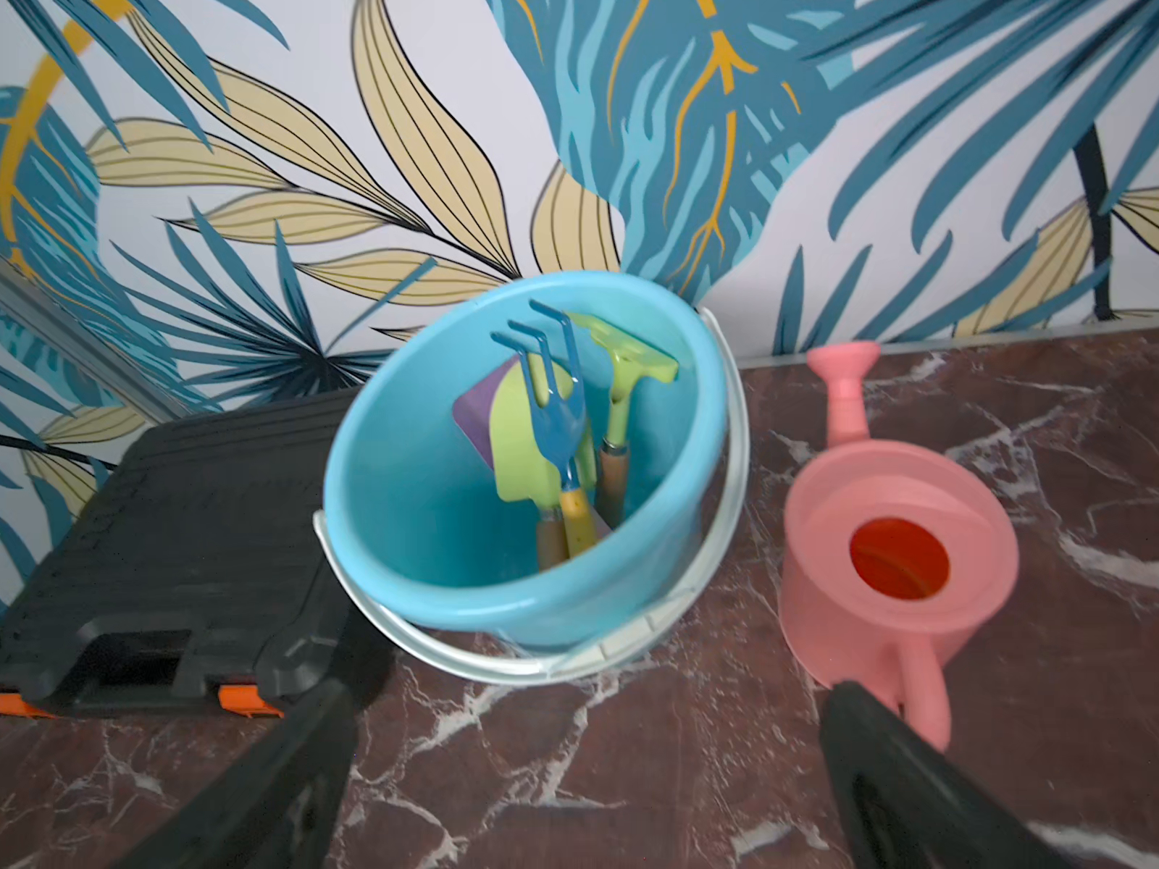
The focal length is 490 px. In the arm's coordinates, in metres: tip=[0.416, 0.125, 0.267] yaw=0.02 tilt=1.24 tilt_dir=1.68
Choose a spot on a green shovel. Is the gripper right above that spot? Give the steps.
Green shovel: pixel (515, 443)
Going straight down, the gripper lands at: (702, 852)
Offset right in the image ≈ -0.087 m
Offset up in the image ≈ 0.201 m
Image right, in the arm's axes = (cos(yaw), sin(yaw)) = (cos(0.02), sin(0.02)) = (1.000, 0.020)
Image up, in the arm's axes = (-sin(yaw), cos(yaw)) = (-0.020, 1.000)
Move = offset right × image right + offset up × image up = -0.087 × (1.000, 0.020) + 0.201 × (-0.020, 1.000) = (-0.091, 0.199) m
Goal = tip + move = (0.416, 0.125) + (-0.091, 0.199) = (0.325, 0.324) m
Distance to move = √((-0.091)² + 0.199²) = 0.219 m
Lined up (within 0.02 m)? 0.219 ≥ 0.02, so no
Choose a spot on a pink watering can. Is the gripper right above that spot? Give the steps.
Pink watering can: pixel (826, 602)
Going straight down, the gripper lands at: (702, 852)
Offset right in the image ≈ 0.080 m
Offset up in the image ≈ 0.074 m
Image right, in the arm's axes = (cos(yaw), sin(yaw)) = (cos(0.02), sin(0.02)) = (1.000, 0.020)
Image up, in the arm's axes = (-sin(yaw), cos(yaw)) = (-0.020, 1.000)
Move = offset right × image right + offset up × image up = 0.080 × (1.000, 0.020) + 0.074 × (-0.020, 1.000) = (0.079, 0.076) m
Goal = tip + move = (0.416, 0.125) + (0.079, 0.076) = (0.495, 0.201) m
Distance to move = √(0.079² + 0.076²) = 0.110 m
Lined up (within 0.02 m)? 0.110 ≥ 0.02, so no
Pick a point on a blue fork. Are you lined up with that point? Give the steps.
Blue fork: pixel (555, 421)
Going straight down, the gripper lands at: (702, 852)
Offset right in the image ≈ -0.052 m
Offset up in the image ≈ 0.196 m
Image right, in the arm's axes = (cos(yaw), sin(yaw)) = (cos(0.02), sin(0.02)) = (1.000, 0.020)
Image up, in the arm's axes = (-sin(yaw), cos(yaw)) = (-0.020, 1.000)
Move = offset right × image right + offset up × image up = -0.052 × (1.000, 0.020) + 0.196 × (-0.020, 1.000) = (-0.056, 0.195) m
Goal = tip + move = (0.416, 0.125) + (-0.056, 0.195) = (0.360, 0.320) m
Distance to move = √((-0.056)² + 0.195²) = 0.203 m
Lined up (within 0.02 m)? 0.203 ≥ 0.02, so no
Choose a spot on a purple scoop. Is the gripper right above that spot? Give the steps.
Purple scoop: pixel (479, 410)
Going straight down, the gripper lands at: (702, 852)
Offset right in the image ≈ -0.111 m
Offset up in the image ≈ 0.221 m
Image right, in the arm's axes = (cos(yaw), sin(yaw)) = (cos(0.02), sin(0.02)) = (1.000, 0.020)
Image up, in the arm's axes = (-sin(yaw), cos(yaw)) = (-0.020, 1.000)
Move = offset right × image right + offset up × image up = -0.111 × (1.000, 0.020) + 0.221 × (-0.020, 1.000) = (-0.115, 0.219) m
Goal = tip + move = (0.416, 0.125) + (-0.115, 0.219) = (0.301, 0.344) m
Distance to move = √((-0.115)² + 0.219²) = 0.247 m
Lined up (within 0.02 m)? 0.247 ≥ 0.02, so no
